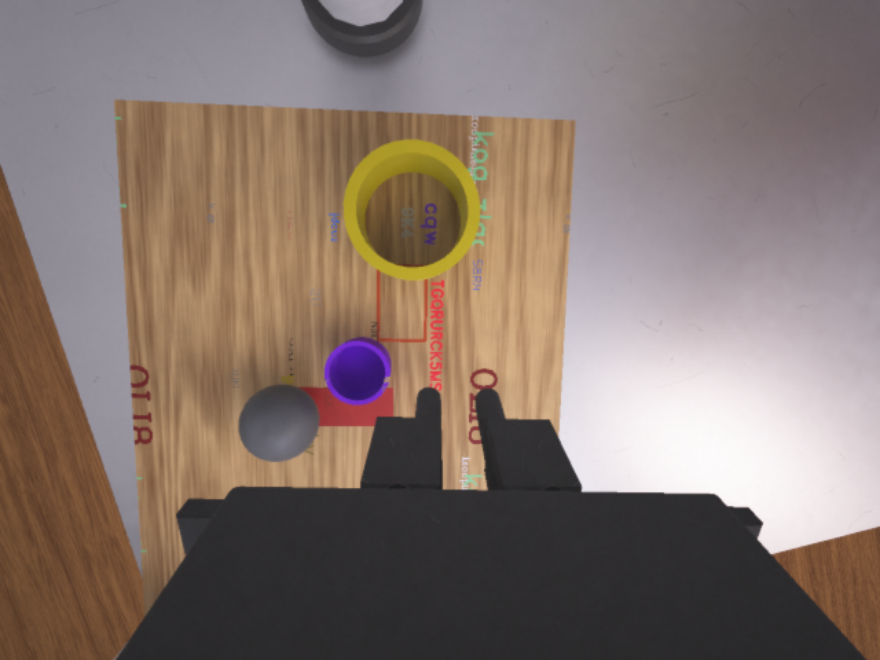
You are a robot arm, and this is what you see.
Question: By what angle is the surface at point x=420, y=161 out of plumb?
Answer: 0°

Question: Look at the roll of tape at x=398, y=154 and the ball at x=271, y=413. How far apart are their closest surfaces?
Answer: 11 cm

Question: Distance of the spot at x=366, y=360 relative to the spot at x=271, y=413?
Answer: 8 cm

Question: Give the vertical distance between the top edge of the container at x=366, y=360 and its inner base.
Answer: 3 cm

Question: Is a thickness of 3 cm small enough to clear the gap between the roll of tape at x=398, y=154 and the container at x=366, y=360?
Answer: yes

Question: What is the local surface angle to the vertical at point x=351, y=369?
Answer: 90°

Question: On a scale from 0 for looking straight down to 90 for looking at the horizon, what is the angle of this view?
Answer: 7°

